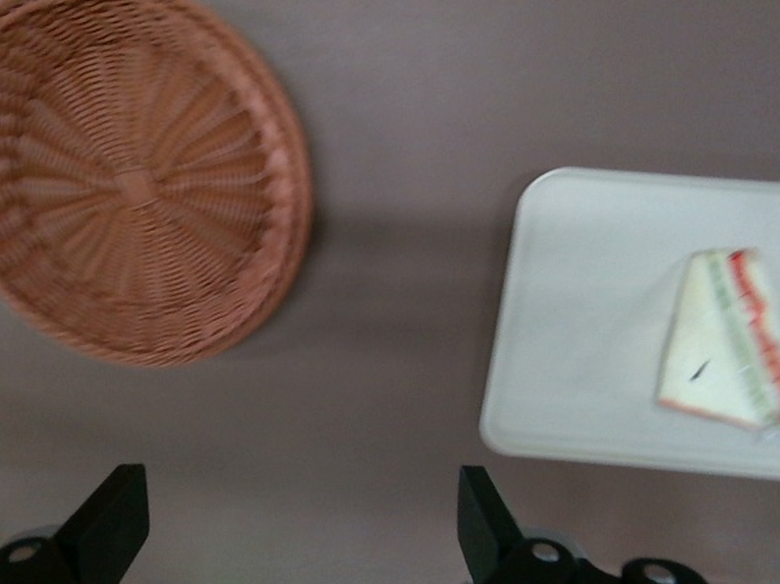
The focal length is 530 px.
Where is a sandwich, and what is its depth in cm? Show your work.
Pixel: (726, 339)
Opposite edges: (717, 250), (717, 419)
Apparent size = 419 - 250 = 169 px
Actual size ≈ 14.4 cm
Depth = focal length × actual size / apparent size = 530 × 14.4 / 169 = 45.2 cm
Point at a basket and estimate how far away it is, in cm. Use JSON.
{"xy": [123, 163], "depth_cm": 43.6}
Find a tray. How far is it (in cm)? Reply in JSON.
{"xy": [577, 325], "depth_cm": 46.9}
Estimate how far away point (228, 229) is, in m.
0.451
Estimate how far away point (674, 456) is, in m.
0.504
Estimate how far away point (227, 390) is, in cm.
51.6
